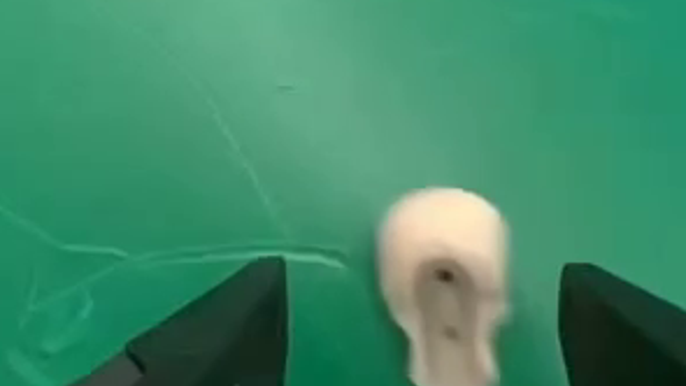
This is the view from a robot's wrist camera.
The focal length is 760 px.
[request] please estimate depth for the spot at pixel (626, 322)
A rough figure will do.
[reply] 8 cm
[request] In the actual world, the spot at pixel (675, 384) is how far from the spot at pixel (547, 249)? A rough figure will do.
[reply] 5 cm
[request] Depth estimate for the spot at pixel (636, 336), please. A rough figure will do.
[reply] 8 cm
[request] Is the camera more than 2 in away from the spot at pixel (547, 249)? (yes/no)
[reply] yes
